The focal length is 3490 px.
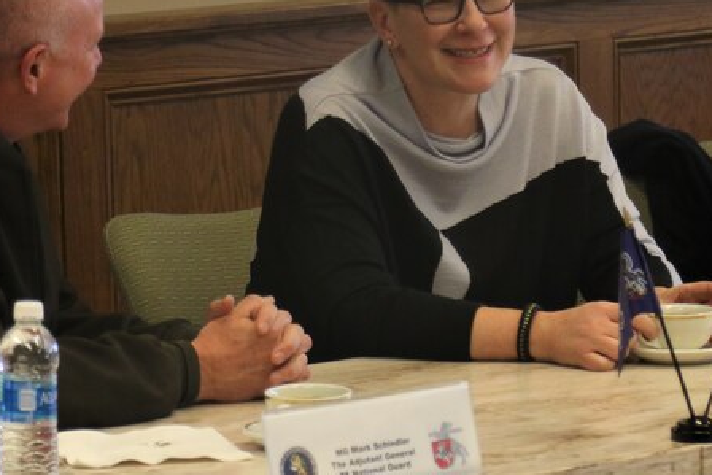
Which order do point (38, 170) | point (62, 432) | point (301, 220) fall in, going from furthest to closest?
point (38, 170) > point (301, 220) > point (62, 432)

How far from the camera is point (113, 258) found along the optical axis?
5.72 meters

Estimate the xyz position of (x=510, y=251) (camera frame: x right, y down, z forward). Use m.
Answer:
(0.25, 0.02, 5.67)

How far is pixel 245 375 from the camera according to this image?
15.2ft

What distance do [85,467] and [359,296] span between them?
119 centimetres

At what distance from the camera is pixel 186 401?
15.0ft

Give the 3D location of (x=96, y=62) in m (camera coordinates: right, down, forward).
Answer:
(-0.36, -0.24, 4.82)

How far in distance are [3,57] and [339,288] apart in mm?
778

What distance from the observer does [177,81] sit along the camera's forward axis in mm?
8350

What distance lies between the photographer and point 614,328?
4.85m

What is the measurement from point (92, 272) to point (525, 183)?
2743mm

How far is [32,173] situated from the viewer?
15.7 feet

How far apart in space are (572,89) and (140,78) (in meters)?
2.61

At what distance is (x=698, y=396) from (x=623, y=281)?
0.64 feet

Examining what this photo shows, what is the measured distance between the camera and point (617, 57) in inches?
368

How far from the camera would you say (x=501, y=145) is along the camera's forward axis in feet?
18.6

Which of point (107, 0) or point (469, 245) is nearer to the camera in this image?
point (469, 245)

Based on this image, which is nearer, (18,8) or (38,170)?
(18,8)

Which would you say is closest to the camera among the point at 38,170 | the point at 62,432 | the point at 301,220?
the point at 62,432

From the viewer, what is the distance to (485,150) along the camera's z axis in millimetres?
5633

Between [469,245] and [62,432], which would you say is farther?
[469,245]

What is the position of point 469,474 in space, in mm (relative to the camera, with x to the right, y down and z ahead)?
(126, 263, 3884)

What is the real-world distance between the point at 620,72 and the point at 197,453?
539cm
